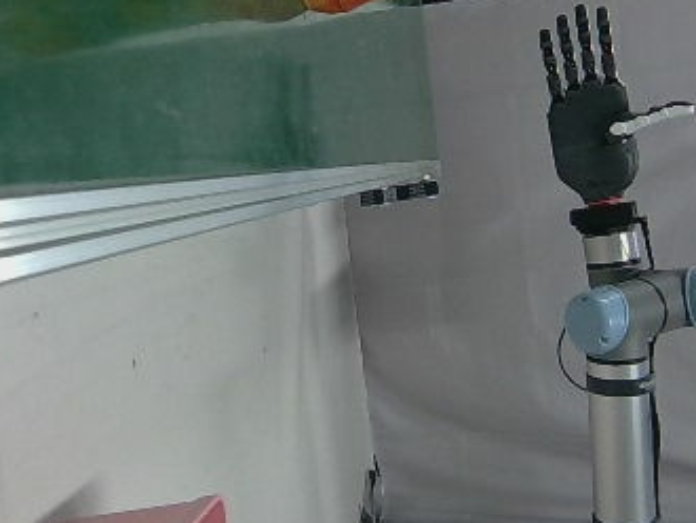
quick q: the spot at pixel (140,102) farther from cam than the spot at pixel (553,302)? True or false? false
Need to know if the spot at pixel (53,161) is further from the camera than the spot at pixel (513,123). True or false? false
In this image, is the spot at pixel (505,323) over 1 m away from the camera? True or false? true
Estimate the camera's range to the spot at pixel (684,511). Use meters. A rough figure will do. 1.7
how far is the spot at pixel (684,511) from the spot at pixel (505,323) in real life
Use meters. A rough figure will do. 0.4
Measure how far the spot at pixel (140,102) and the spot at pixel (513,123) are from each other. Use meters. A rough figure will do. 1.4
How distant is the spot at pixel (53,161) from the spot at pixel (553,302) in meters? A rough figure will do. 1.5
